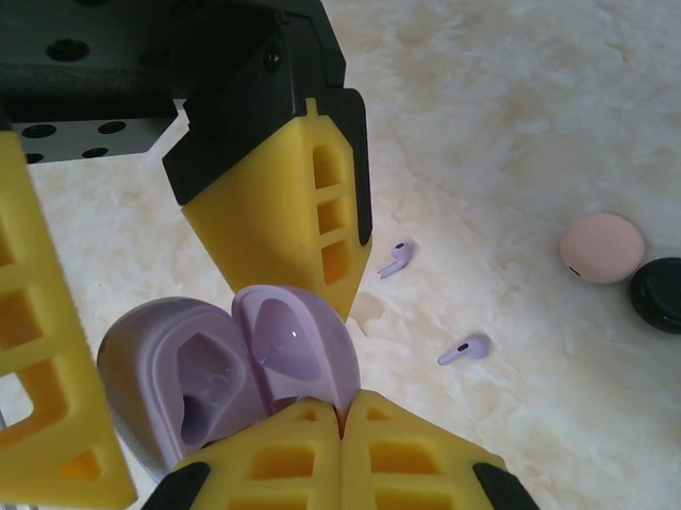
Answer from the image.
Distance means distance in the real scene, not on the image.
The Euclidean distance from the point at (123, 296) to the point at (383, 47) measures 0.338 m.
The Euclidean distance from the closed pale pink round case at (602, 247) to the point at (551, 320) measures 0.058 m.
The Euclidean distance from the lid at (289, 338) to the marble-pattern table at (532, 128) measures 0.325 m.
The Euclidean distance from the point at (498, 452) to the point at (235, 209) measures 0.236 m.
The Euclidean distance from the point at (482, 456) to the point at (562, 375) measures 0.240 m.
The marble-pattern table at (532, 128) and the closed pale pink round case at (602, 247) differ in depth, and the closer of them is the closed pale pink round case.
